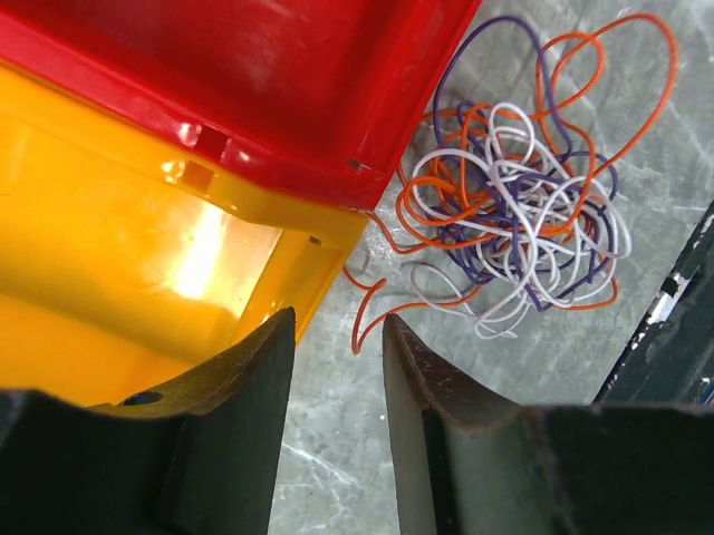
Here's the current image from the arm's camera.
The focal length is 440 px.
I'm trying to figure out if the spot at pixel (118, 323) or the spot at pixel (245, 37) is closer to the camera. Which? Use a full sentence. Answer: In this photo, of the spot at pixel (118, 323) and the spot at pixel (245, 37), the one closer to the camera is the spot at pixel (245, 37).
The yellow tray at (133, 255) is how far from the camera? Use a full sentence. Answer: Along the camera's viewing axis, the yellow tray at (133, 255) is 19.4 centimeters out.
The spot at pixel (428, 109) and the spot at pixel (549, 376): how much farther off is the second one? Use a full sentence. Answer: Taking the spot at pixel (428, 109) as the reference, the spot at pixel (549, 376) is farther away by 5.5 centimeters.
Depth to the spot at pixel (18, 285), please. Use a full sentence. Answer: The distance from the camera to the spot at pixel (18, 285) is 19.3 centimeters.
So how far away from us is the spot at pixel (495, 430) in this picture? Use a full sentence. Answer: From the viewpoint of this photo, the spot at pixel (495, 430) is 4.0 centimeters away.
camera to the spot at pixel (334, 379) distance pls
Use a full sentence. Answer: As far as I can tell, the spot at pixel (334, 379) is 22.9 centimeters from the camera.
